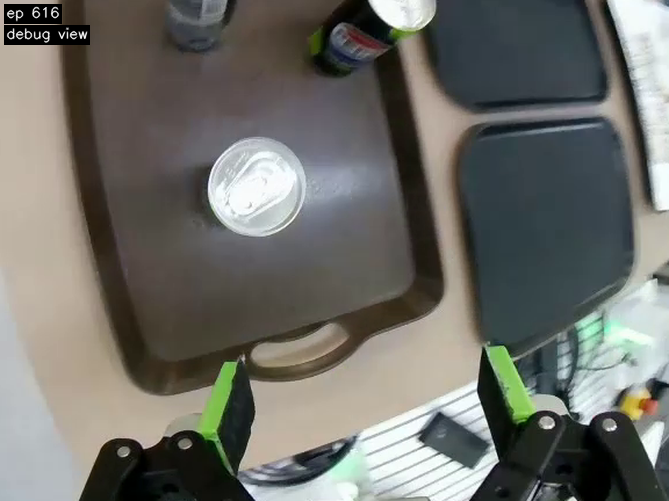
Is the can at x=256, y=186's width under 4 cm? no
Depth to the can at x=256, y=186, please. approx. 22.0 cm
